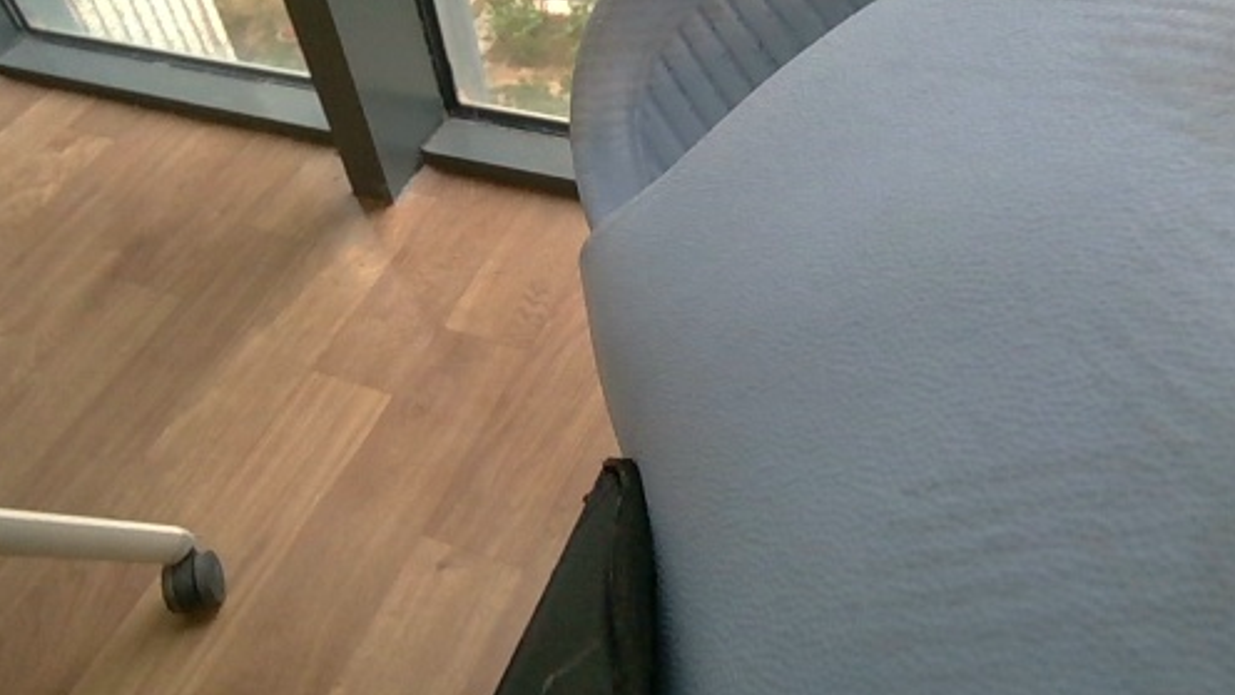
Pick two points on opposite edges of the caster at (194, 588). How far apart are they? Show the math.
True size ≈ 5.3 cm
Opposite edges: (194, 551), (194, 614)
Apparent size = 614 - 551 = 63 px
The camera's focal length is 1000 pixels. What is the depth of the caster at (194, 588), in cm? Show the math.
Distance = focal length * true size / apparent size = 1000 * 5.3 / 63 = 84.1 cm
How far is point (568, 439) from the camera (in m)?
0.948
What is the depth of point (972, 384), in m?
0.069
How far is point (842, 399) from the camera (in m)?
0.073
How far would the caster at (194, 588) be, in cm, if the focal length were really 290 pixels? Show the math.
Distance = focal length * true size / apparent size = 290 * 5.3 / 63 = 24.4 cm
